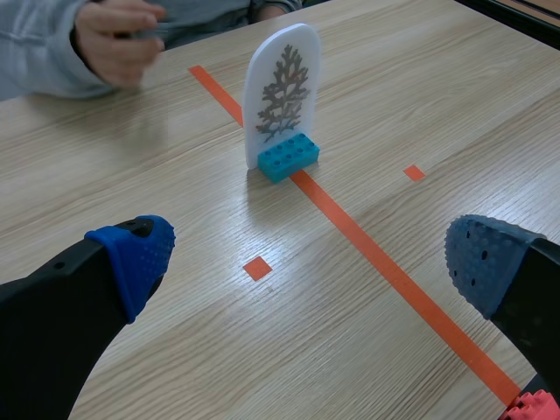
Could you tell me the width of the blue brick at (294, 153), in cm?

3.7

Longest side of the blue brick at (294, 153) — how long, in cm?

6.6

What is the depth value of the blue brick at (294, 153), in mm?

375

